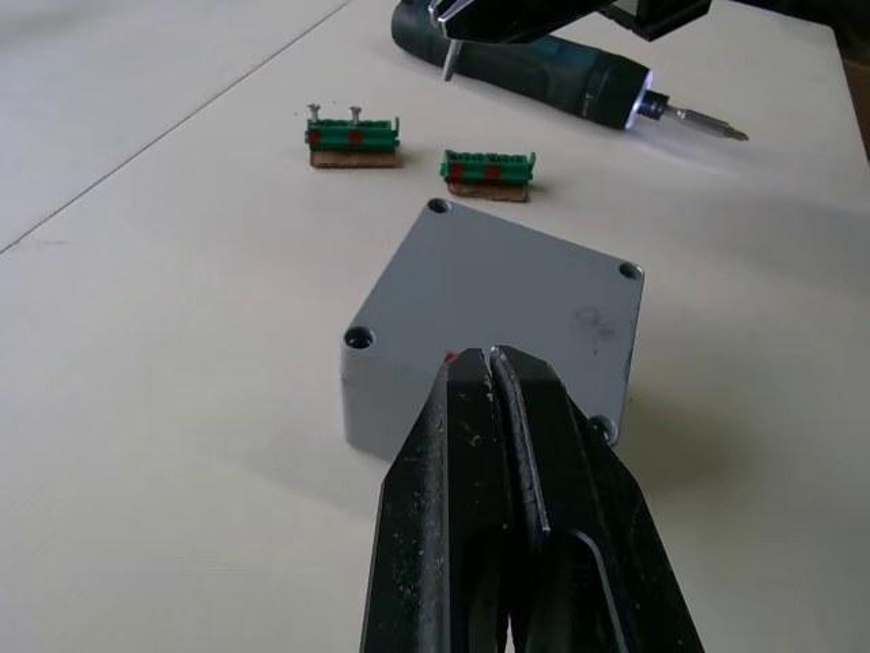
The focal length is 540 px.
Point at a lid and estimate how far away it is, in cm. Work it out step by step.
Location: (524, 291)
Opposite edges: (382, 274), (631, 351)
Size in pixels = sqrt((631 - 382)**2 + (351 - 274)**2) = 261 px
Actual size ~ 7.4 cm
Depth = focal length * actual size / size in pixels = 540 * 7.4 / 261 = 15.3 cm
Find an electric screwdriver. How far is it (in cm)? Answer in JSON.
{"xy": [544, 70], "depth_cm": 30.9}
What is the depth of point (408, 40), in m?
0.34
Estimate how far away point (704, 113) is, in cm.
34.4
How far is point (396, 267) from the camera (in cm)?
16.1
